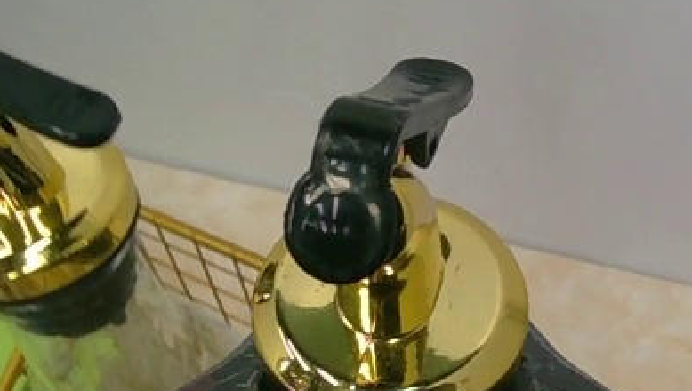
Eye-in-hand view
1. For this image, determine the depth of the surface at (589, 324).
around 0.443 meters
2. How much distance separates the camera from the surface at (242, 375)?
around 0.103 meters
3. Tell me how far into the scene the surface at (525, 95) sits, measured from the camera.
around 0.403 meters
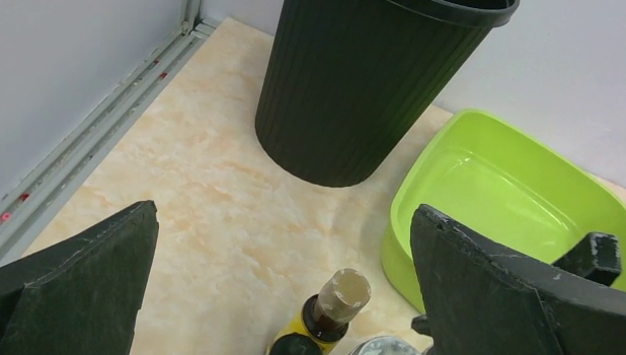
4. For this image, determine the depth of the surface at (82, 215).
around 0.420 meters
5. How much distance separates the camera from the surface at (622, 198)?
around 0.801 meters
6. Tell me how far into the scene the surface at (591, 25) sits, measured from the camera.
around 0.661 meters
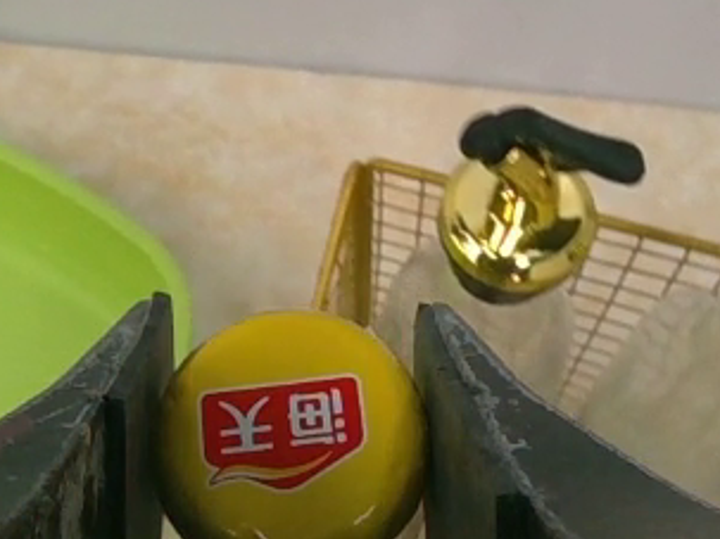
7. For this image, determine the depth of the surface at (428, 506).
around 0.121 meters
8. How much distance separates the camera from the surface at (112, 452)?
around 0.091 meters
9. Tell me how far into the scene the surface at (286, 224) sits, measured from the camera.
around 0.567 meters
